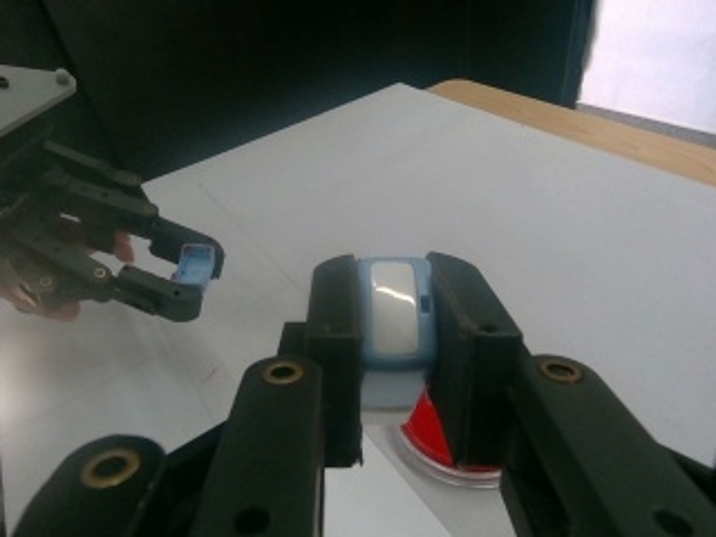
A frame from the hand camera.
camera depth of the blue block located at column 392, row 305: 9.0 centimeters
the point at column 430, row 177 depth (from camera): 43.8 centimeters
further back: the point at column 354, row 327 or the point at column 25, row 218: the point at column 25, row 218
the point at column 182, row 204 depth: 45.8 centimeters
relative depth the point at column 596, row 142 wrt the point at column 591, row 401: 42.3 centimeters
the point at column 694, row 365 camera range: 25.7 centimeters
point-to-point distance the point at column 591, row 401–the blue block located at column 392, row 305: 3.8 centimeters
distance the point at column 182, row 204 to the point at column 694, row 365: 41.4 centimeters
